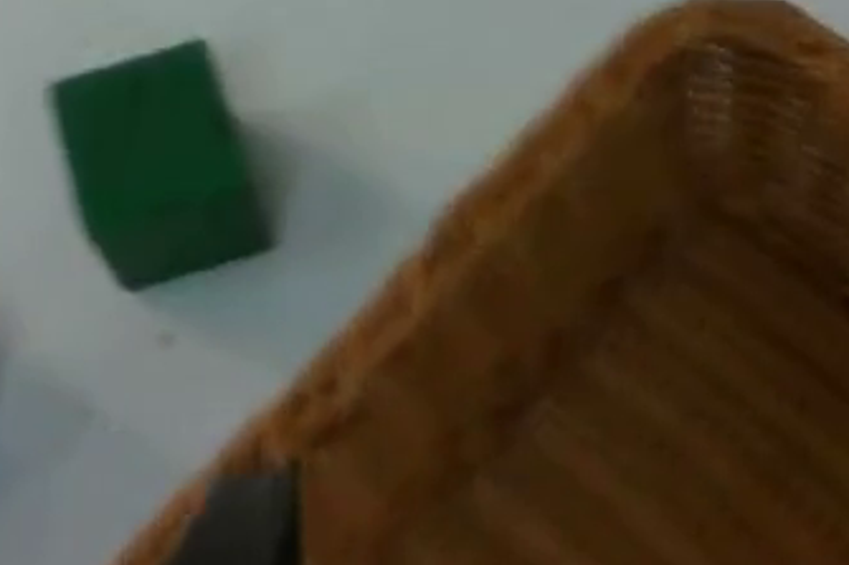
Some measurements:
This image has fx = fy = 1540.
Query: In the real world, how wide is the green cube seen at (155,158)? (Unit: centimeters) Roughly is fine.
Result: 5 cm
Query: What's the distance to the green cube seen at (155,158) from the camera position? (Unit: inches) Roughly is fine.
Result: 17 in
